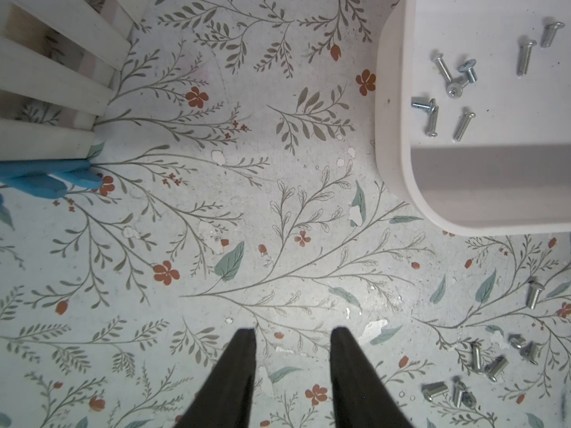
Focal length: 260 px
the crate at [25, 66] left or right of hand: left
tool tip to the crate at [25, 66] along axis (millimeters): 63
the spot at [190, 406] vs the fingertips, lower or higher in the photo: lower
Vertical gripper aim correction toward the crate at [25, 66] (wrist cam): up
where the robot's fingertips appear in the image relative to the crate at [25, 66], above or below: below
